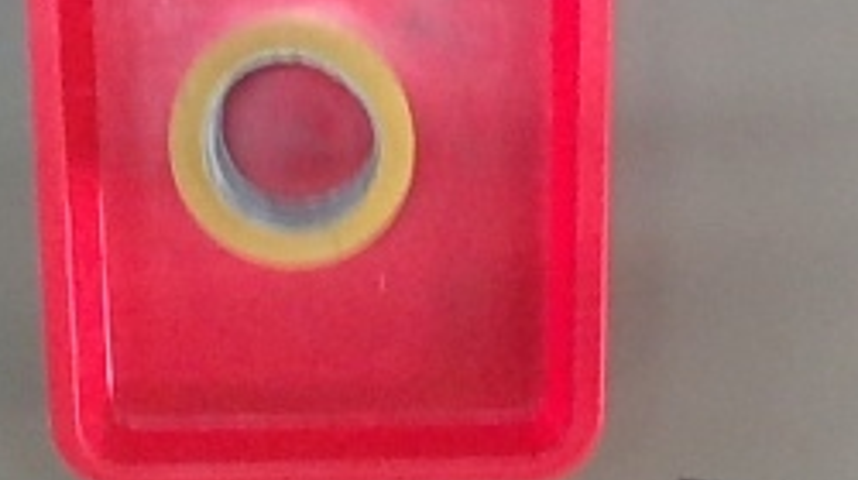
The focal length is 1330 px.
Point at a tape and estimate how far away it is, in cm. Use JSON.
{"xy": [269, 231], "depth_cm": 60.6}
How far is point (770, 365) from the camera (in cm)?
67.6
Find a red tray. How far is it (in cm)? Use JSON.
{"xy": [324, 1], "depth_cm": 63.2}
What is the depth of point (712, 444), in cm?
68.2
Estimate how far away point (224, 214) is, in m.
0.61
